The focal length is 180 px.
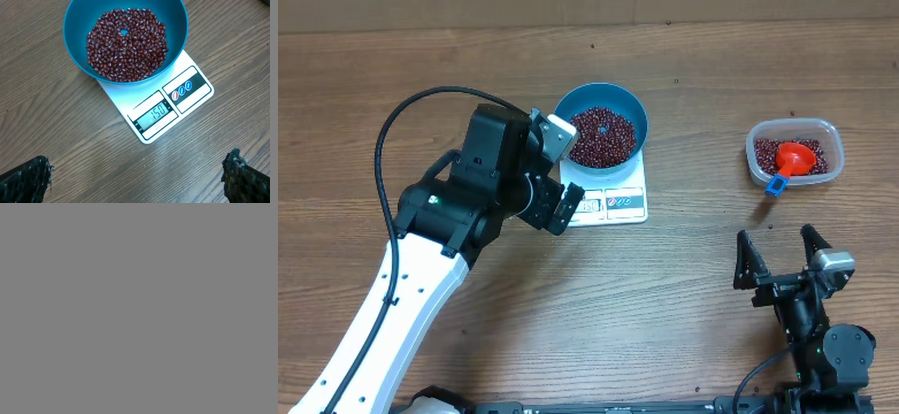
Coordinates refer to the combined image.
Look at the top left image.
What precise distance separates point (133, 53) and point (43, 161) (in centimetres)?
22.0

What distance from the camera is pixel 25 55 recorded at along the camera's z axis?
13.97 inches

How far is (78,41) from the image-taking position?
0.903 ft

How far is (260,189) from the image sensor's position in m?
0.068

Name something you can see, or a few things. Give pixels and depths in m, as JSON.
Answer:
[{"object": "bowl", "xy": [73, 39], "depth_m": 0.262}, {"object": "display", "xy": [155, 114], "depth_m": 0.302}, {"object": "scale", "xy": [183, 107], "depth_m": 0.303}]

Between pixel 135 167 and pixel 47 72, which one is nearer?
pixel 135 167

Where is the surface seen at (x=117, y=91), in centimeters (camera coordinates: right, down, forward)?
(-2.9, -1.7, 30.7)

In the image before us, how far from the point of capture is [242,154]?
29.9 centimetres

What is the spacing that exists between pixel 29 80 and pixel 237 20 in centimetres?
41.3

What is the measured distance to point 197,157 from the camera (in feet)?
0.991

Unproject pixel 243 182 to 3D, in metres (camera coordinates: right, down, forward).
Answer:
(0.047, 0.035, 0.078)

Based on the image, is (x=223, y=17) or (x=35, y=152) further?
(x=223, y=17)

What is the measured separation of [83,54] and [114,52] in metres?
0.046

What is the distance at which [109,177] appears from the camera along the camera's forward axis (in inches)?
11.90

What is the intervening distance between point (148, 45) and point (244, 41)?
0.194m

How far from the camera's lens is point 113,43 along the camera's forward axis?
0.944 feet

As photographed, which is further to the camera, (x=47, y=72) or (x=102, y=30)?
(x=47, y=72)

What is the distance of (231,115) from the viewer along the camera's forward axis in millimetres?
313
